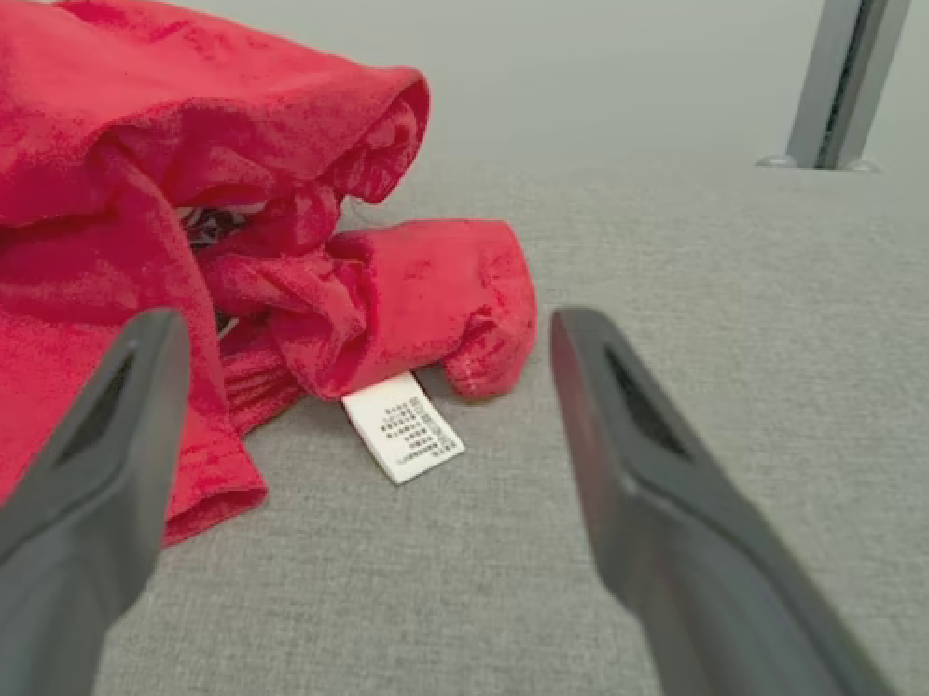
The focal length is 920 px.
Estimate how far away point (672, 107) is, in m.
0.814
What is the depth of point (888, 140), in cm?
81.0
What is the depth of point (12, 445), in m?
0.234
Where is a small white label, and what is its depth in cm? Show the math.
Position in the image: (409, 437)
Edge pixels: (378, 383), (429, 468)
Span in pixels = sqrt((429 - 378)^2 + (468 - 383)^2) = 99 px
Real span ≈ 3.0 cm
Distance from the camera = focal length * real span / span in pixels = 920 * 3.0 / 99 = 27.9 cm
